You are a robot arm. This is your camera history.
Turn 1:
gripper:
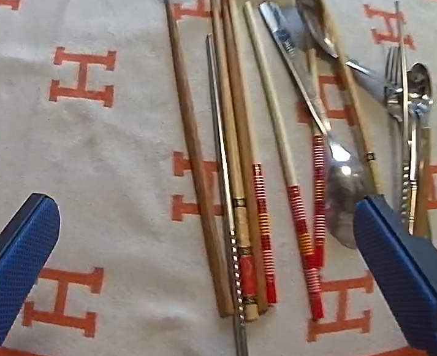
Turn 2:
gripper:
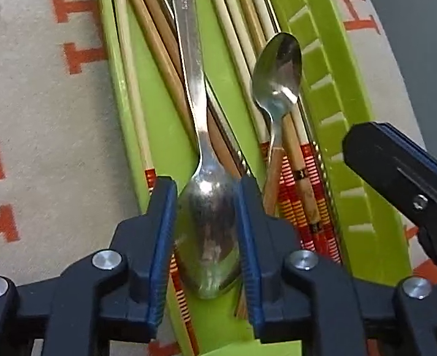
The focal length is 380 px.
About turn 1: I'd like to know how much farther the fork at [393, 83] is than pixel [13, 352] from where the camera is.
0.079 meters.
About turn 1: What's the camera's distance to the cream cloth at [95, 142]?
0.234 meters.
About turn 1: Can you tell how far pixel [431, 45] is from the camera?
0.303 meters.
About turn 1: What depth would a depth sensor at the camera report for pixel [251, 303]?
0.220 meters.
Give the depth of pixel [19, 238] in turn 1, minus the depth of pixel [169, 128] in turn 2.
-0.091 meters.
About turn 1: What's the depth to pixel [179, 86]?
0.251 meters.
